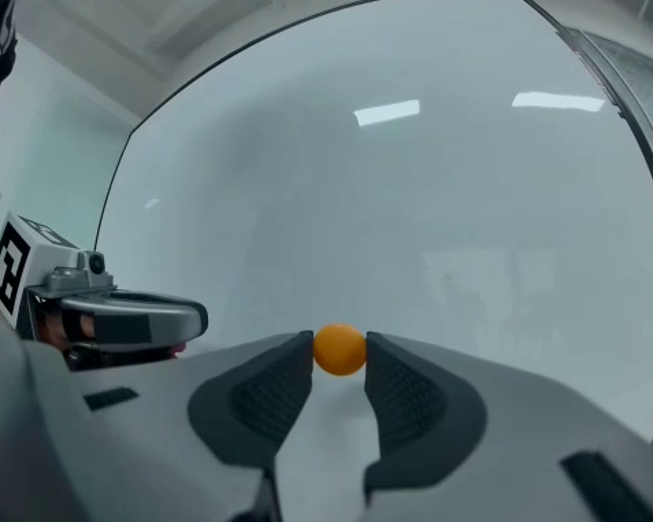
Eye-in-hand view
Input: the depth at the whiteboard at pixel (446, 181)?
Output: roughly 0.144 m
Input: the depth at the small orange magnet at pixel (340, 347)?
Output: roughly 0.112 m
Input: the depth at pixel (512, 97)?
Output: roughly 0.119 m
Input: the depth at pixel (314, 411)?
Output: roughly 0.167 m
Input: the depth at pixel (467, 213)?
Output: roughly 0.136 m
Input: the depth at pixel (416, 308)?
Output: roughly 0.146 m
